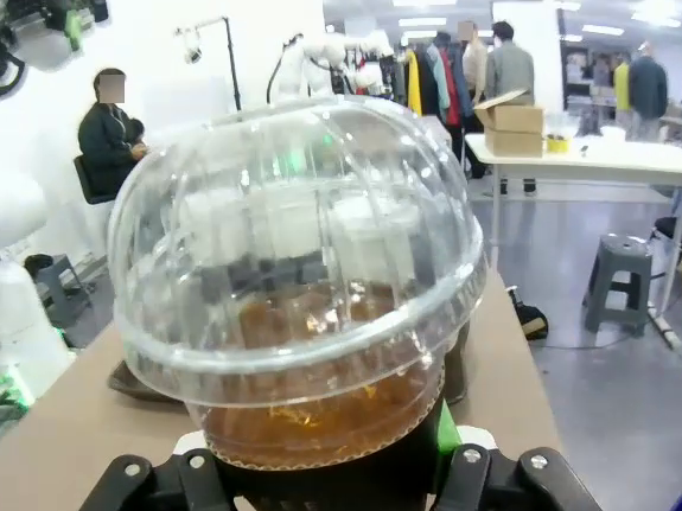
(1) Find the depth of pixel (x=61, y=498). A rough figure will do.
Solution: 1 ft
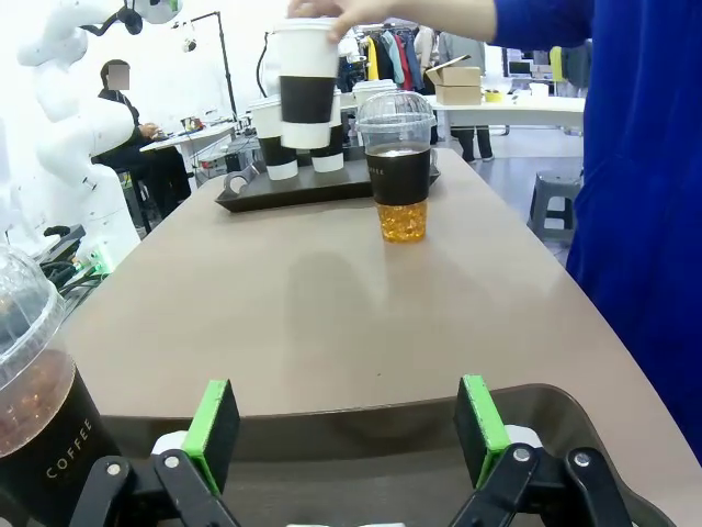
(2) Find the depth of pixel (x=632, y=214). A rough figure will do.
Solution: 1 ft
